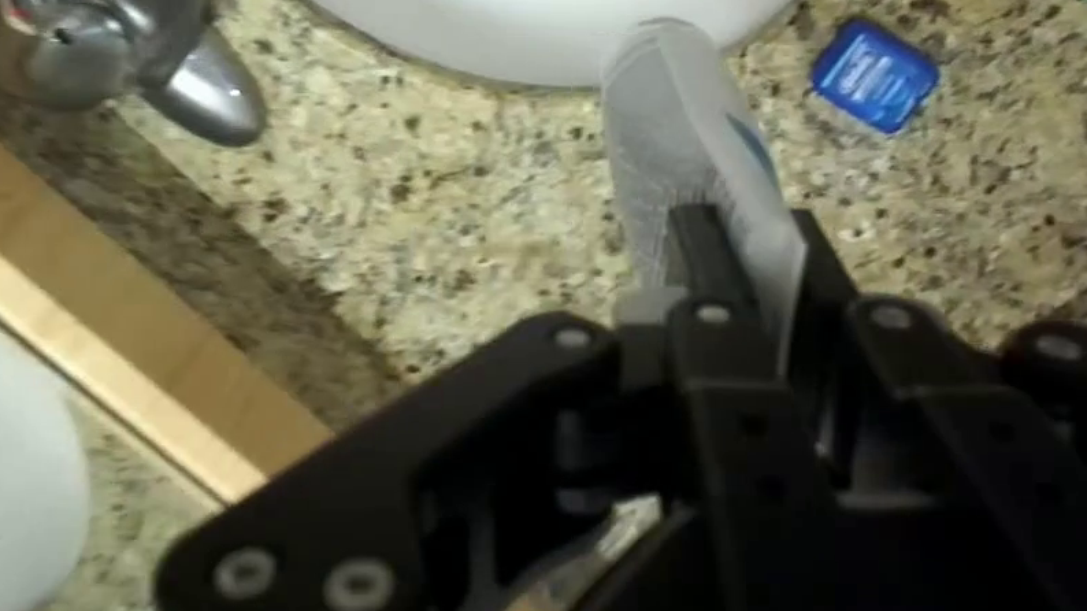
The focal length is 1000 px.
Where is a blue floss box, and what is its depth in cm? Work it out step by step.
Pixel: (874, 76)
Endpoints: (827, 48), (920, 104)
Span in pixels = sqrt((920 - 827)**2 + (104 - 48)**2) = 109 px
Actual span ~ 5.3 cm
Distance = focal length * actual span / span in pixels = 1000 * 5.3 / 109 = 48.6 cm
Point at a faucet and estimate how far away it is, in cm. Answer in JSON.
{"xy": [100, 0], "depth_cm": 42.9}
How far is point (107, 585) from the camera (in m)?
0.64
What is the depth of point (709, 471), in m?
0.09
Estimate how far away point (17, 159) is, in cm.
43.3
